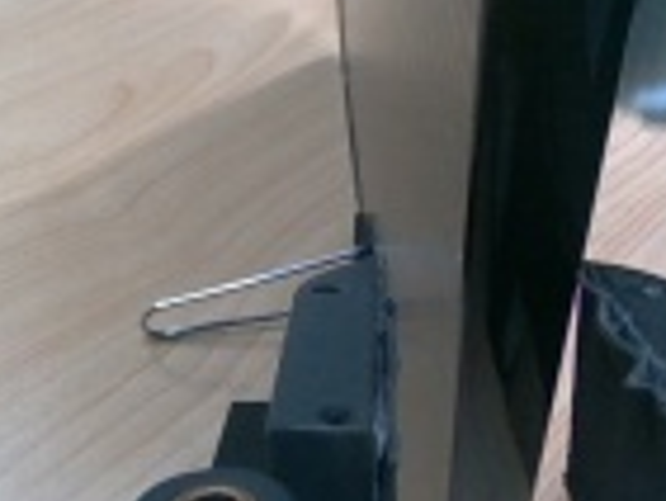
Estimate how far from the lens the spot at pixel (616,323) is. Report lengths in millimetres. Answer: 94 mm
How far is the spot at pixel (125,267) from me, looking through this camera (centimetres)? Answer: 33.2 cm
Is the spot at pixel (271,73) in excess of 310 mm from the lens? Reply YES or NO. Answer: YES
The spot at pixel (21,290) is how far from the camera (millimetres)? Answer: 314 mm
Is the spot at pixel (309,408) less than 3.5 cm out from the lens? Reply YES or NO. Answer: NO
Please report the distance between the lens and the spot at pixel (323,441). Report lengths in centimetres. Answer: 7.8 cm
